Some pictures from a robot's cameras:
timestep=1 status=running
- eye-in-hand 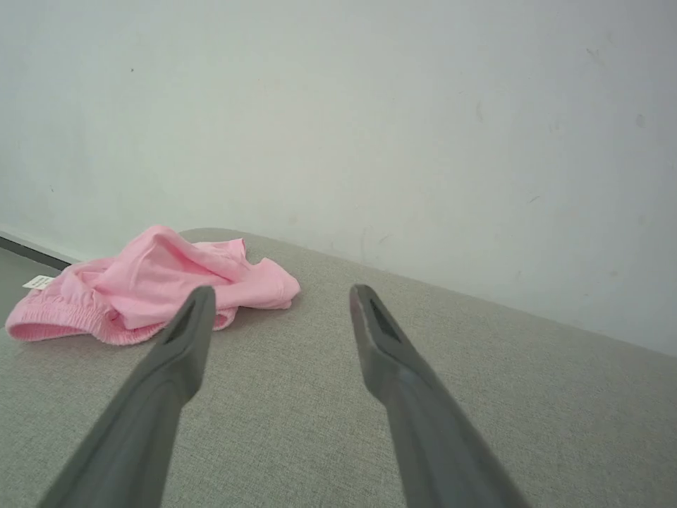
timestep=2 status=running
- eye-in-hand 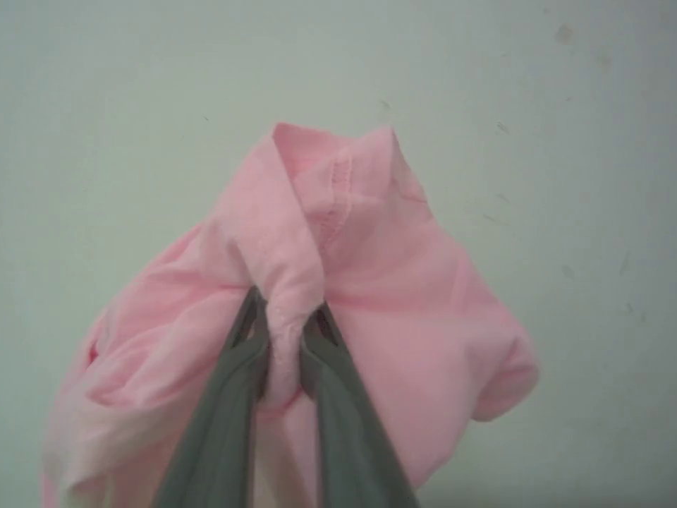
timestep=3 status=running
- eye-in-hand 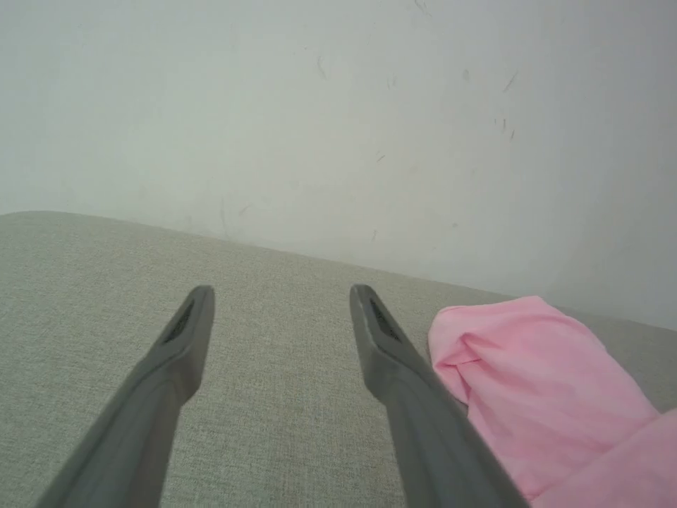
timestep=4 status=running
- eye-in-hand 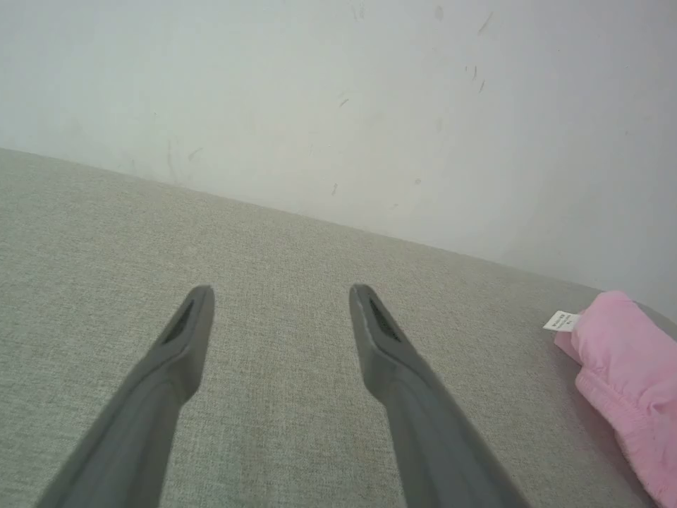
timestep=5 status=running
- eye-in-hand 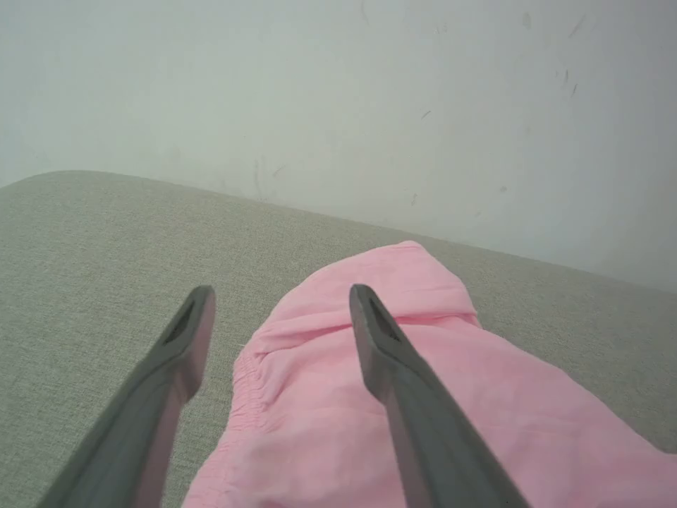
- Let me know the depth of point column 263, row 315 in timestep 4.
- ~23.8 cm
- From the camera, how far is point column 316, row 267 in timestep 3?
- ~43.0 cm
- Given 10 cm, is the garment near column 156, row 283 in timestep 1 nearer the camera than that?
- no
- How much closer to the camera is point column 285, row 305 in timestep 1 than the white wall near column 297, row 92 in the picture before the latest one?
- 12.5 cm
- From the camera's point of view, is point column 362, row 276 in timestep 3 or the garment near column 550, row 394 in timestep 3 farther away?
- point column 362, row 276 in timestep 3
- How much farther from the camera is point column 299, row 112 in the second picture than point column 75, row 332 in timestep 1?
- 10.1 cm
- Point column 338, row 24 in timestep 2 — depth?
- ~35.4 cm
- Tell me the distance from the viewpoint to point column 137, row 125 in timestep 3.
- ~51.6 cm
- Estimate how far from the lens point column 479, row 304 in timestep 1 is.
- ~47.0 cm
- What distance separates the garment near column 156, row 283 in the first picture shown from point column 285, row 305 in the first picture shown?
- ~13.4 cm
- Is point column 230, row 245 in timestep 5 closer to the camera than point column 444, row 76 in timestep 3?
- yes
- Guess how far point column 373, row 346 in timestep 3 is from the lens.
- ~8.4 cm
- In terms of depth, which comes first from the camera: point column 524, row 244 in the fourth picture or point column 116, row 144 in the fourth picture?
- point column 116, row 144 in the fourth picture
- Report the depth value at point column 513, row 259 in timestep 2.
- ~41.6 cm
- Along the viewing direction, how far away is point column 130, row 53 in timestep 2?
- ~35.2 cm
